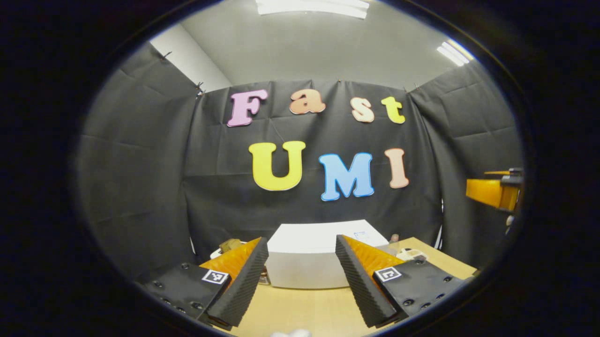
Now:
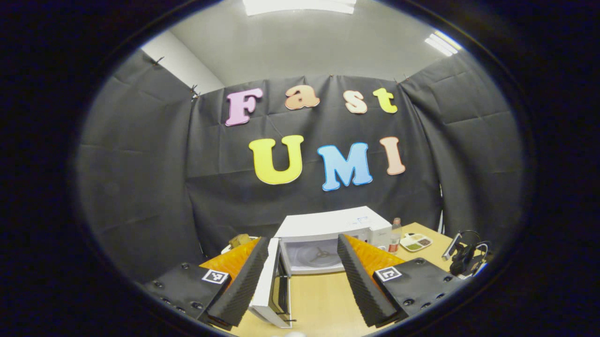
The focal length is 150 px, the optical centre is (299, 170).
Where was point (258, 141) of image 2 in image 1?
[259, 145]
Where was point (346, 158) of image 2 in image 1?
[348, 168]
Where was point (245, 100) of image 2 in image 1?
[249, 101]
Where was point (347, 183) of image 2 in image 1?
[347, 194]
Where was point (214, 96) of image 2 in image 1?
[219, 94]
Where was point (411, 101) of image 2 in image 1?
[420, 112]
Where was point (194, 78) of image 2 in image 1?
[201, 75]
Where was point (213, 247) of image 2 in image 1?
[205, 248]
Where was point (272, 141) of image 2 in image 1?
[272, 146]
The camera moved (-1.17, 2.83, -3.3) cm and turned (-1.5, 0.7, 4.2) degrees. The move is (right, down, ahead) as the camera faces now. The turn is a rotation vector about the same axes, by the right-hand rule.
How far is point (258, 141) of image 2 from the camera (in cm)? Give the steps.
Match in image 1: (259, 145)
Lens distortion: small
Without the rotation = (259, 145) rotated by (1.5, -0.7, -4.2) degrees = (255, 144)
Parallax in x = 255 - 258 = -3 px, too small to triangulate
Depth ~ 95.5 cm
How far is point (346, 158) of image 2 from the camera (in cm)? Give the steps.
Match in image 1: (348, 168)
Lens distortion: small
Without the rotation = (348, 168) rotated by (1.5, -0.7, -4.2) degrees = (346, 161)
Parallax in y = 161 - 158 = 3 px, too small to triangulate
Depth ~ 99.3 cm
